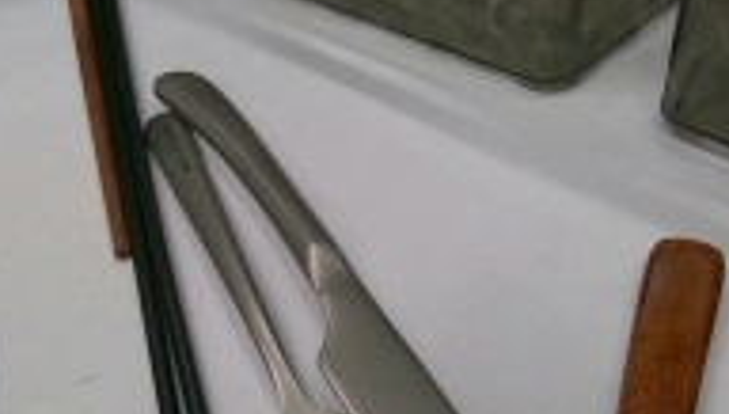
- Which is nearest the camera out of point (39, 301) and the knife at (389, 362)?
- the knife at (389, 362)
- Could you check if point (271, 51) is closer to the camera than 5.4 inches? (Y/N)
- N
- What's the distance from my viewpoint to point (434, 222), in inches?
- 8.6 inches
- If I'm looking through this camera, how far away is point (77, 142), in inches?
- 10.6 inches
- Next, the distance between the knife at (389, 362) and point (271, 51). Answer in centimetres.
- 14.9 centimetres
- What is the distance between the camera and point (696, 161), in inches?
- 8.7 inches
